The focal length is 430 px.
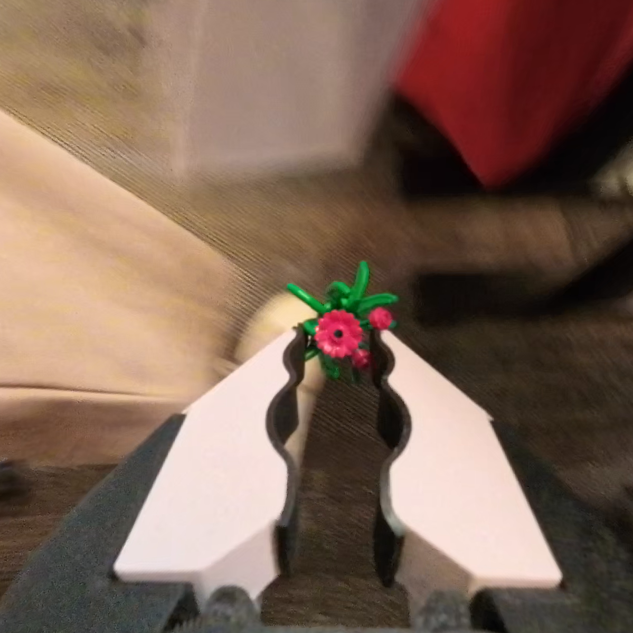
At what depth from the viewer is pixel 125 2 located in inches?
32.02

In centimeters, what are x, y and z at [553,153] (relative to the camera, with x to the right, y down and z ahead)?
(36.2, -24.0, 66.2)

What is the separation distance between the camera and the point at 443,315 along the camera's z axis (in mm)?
640

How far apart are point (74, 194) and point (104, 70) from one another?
561mm

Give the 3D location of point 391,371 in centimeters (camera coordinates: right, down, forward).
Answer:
(2.0, 1.5, 10.8)

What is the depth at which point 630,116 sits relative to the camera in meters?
0.575

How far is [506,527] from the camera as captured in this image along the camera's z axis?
0.064 m

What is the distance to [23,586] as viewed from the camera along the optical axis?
5.9 cm

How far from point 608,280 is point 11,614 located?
2.237ft

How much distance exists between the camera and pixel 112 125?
0.726 metres

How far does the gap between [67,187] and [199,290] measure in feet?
0.470

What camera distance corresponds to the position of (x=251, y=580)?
0.214 ft

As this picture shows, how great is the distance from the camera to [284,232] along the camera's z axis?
681mm

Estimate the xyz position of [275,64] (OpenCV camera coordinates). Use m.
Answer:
(-0.030, -0.191, 0.363)

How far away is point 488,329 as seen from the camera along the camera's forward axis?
2.104ft
